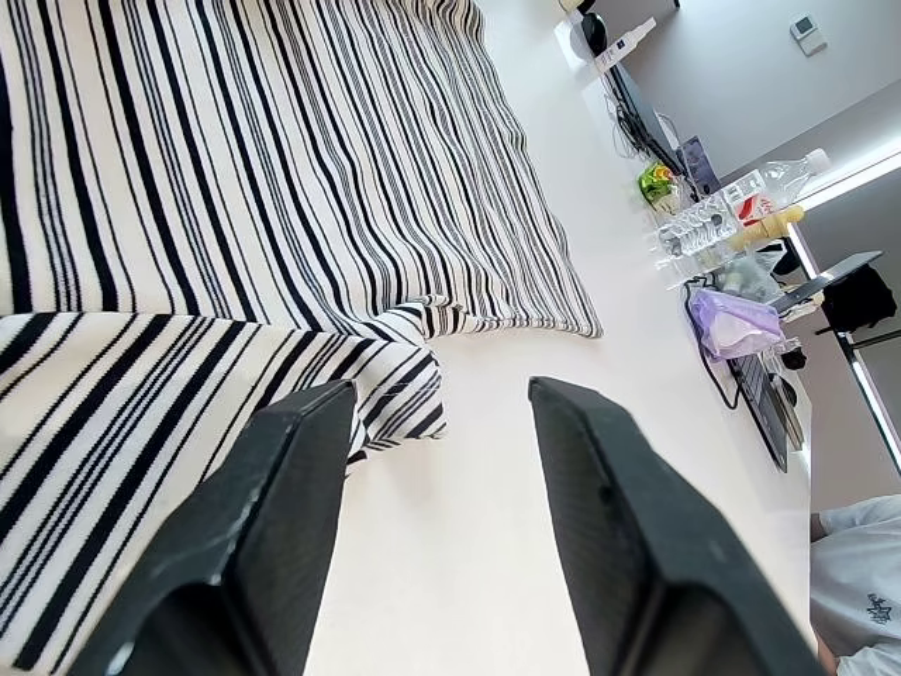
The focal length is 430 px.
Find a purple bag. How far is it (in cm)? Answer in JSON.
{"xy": [736, 327], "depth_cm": 61.5}
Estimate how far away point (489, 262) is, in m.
0.264
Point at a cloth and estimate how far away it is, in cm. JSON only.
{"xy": [261, 196], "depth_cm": 16.2}
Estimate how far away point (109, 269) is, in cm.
11.5
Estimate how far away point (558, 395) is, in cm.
8.6
